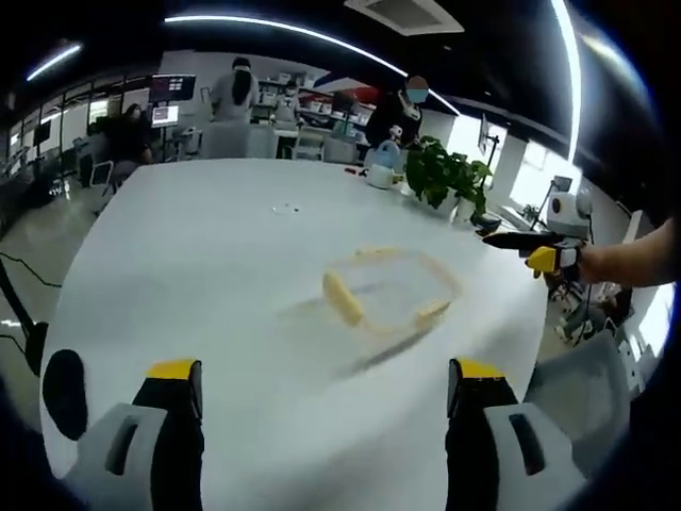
### Distance of the surface at <394, 149> from the lens?
86.7cm

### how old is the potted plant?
Can't tell from the photo

### The surface at <292, 125> or the point near <192, 256>, farther from camera?
the surface at <292, 125>

### Depth to the container near <389, 292>, please.
35.1cm

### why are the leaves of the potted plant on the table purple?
They aren't purple, the plant's leaves are green.

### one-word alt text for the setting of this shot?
Office

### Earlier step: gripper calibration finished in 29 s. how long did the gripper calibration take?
29 s

